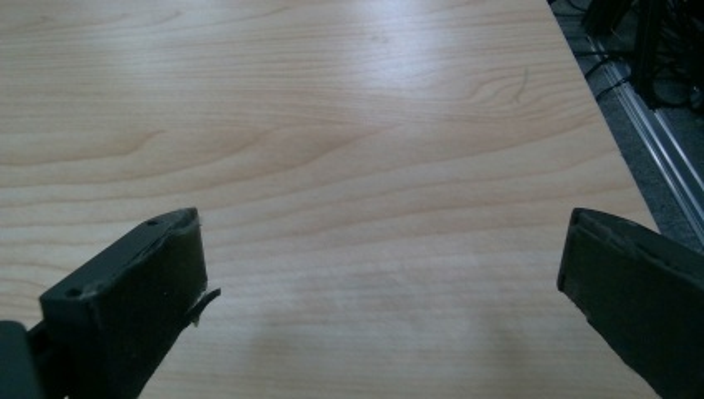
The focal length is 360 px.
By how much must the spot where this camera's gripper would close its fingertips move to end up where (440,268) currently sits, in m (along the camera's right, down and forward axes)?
(0.024, 0.019, 0.018)

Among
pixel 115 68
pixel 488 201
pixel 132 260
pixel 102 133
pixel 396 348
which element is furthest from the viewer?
pixel 115 68

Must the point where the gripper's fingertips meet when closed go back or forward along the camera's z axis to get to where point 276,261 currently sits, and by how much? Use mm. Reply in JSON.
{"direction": "forward", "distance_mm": 21}

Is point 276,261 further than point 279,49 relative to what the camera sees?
No

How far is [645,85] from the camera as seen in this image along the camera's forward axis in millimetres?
1018

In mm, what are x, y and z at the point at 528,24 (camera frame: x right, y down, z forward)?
(99, -98, 201)

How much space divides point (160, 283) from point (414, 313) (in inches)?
3.24

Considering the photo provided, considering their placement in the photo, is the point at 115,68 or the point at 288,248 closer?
the point at 288,248

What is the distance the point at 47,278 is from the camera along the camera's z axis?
131mm

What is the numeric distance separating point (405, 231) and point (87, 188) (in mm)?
134

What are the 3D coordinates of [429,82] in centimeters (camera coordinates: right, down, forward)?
(3.8, -5.8, 17.8)

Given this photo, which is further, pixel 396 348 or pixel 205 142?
pixel 205 142

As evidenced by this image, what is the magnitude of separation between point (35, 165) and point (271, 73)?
0.114 metres

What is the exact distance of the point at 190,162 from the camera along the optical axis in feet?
0.517

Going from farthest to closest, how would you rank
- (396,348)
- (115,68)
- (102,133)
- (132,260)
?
(115,68)
(102,133)
(396,348)
(132,260)

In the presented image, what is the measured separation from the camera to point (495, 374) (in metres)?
0.112

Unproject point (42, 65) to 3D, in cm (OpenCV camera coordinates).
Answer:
(-16.9, -7.3, 19.6)

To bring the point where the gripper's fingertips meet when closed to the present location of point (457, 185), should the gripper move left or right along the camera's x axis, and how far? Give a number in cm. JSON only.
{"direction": "right", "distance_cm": 3.5}

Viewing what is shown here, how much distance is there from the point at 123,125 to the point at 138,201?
4.8cm

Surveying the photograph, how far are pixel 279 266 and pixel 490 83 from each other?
0.132 m

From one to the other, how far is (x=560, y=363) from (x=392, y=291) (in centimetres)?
5.7

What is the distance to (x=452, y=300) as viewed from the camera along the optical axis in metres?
0.125

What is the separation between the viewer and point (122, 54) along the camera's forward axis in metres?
0.200

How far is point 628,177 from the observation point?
148mm

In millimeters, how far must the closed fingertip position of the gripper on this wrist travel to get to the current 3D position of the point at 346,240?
28

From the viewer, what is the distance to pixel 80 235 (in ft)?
0.459

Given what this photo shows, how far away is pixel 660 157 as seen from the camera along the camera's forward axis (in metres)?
0.943
